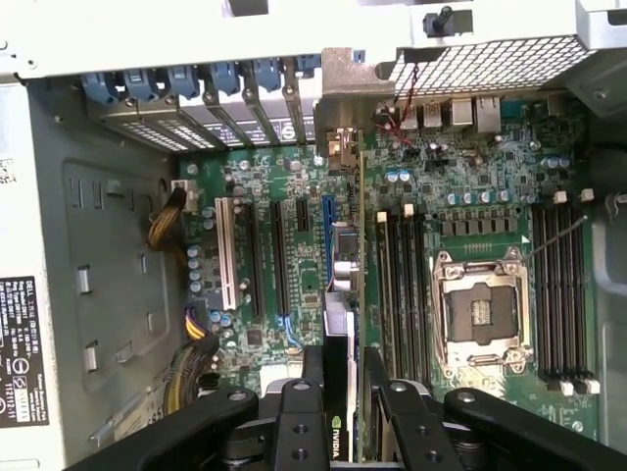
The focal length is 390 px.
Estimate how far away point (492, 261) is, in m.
0.302
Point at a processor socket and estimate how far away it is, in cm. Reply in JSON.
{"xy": [480, 296], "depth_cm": 30.3}
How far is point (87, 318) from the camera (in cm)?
18.9
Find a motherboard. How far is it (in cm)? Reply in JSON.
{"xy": [475, 225], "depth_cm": 29.6}
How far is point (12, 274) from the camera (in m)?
0.162
